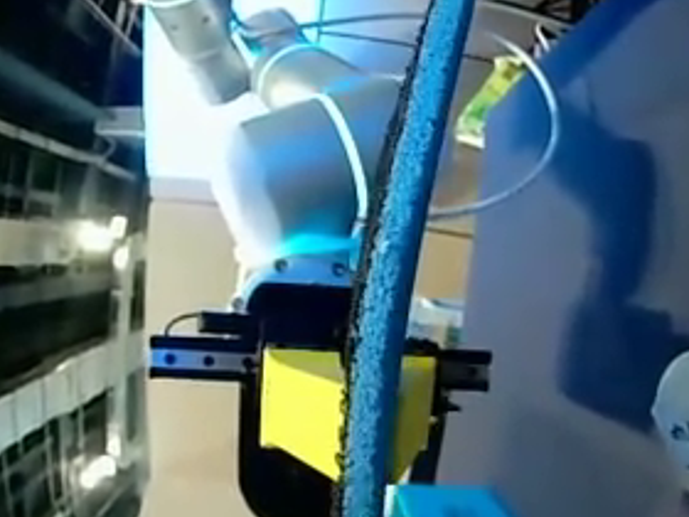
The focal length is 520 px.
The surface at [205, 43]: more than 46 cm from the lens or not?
Yep

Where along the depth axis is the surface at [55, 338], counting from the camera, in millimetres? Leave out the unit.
5045

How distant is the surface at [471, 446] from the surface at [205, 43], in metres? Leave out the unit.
0.710

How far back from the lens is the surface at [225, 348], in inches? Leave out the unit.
7.6

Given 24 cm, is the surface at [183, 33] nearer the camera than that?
Nope

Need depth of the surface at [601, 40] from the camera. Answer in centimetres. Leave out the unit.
51.9

